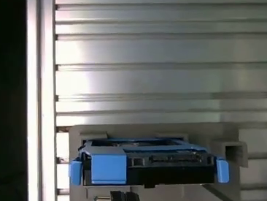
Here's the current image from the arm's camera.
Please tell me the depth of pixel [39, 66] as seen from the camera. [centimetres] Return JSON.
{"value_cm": 36.5}
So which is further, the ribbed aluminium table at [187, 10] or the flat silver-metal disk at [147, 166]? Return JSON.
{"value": "ribbed aluminium table"}
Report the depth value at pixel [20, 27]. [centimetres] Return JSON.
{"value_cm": 116.0}
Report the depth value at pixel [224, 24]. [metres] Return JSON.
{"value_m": 0.393}
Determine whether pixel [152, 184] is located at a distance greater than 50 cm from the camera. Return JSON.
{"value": false}
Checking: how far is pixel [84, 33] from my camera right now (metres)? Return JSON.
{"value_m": 0.371}
